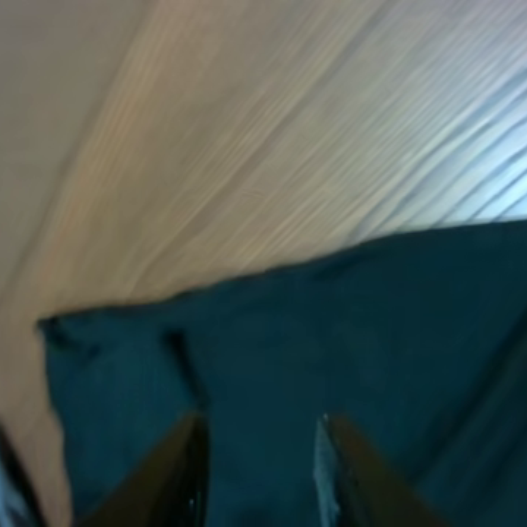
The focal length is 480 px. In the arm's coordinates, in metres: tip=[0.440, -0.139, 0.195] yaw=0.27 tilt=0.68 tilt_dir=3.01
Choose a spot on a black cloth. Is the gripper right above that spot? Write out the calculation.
Black cloth: at (517, 344)
Going straight down, the gripper lands at: (488, 273)
Error right in the picture: about 0.018 m
Error up in the picture: about -0.035 m
Picture right, in the arm's axes = (cos(yaw), sin(yaw)) = (cos(0.27), sin(0.27)) = (0.964, 0.267)
Picture up, in the arm's axes = (-sin(yaw), cos(yaw)) = (-0.267, 0.964)
Move = error right * picture right + error up * picture up = 0.018 * (0.964, 0.267) + (-0.035) * (-0.267, 0.964) = (0.027, -0.029) m
New position = tip + move = (0.440, -0.139) + (0.027, -0.029) = (0.467, -0.168) m
Distance to move = sqrt(0.027^2 + (-0.029)^2) = 0.040 m
Lined up (within 0.02 m)? 0.040 >= 0.02, so no
